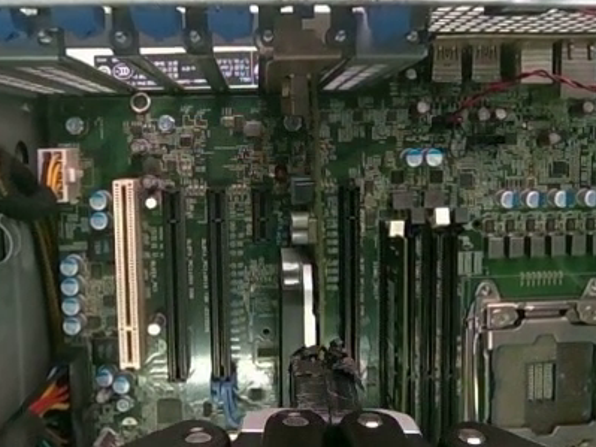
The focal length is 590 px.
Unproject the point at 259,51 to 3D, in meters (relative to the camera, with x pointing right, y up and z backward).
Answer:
(-0.011, 0.049, -0.164)

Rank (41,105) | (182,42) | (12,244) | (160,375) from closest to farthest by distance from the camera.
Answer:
(182,42) → (12,244) → (41,105) → (160,375)

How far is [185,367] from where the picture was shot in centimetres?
28.2

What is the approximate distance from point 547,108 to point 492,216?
0.190 feet

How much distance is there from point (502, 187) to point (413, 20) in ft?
0.478

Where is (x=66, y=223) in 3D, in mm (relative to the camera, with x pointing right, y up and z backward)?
(-107, 0, -271)

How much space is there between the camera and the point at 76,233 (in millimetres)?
271

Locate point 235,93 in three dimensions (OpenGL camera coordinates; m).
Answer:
(-0.029, 0.060, -0.269)

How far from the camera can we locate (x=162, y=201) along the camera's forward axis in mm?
270

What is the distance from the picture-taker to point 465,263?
28.6cm

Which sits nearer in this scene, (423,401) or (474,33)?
(474,33)

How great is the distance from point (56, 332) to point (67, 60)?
5.97 inches

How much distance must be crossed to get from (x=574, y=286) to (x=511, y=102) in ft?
0.314

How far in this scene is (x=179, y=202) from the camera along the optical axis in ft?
0.891

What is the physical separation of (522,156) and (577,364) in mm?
107

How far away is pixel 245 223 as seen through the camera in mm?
277

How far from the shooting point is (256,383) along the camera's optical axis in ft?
0.942

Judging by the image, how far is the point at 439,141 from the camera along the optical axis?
278 millimetres

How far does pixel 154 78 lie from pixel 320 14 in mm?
88

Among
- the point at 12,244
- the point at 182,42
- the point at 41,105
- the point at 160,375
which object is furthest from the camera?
the point at 160,375

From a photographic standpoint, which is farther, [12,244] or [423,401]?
[423,401]

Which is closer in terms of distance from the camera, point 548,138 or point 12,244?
point 12,244

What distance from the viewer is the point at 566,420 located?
0.976ft
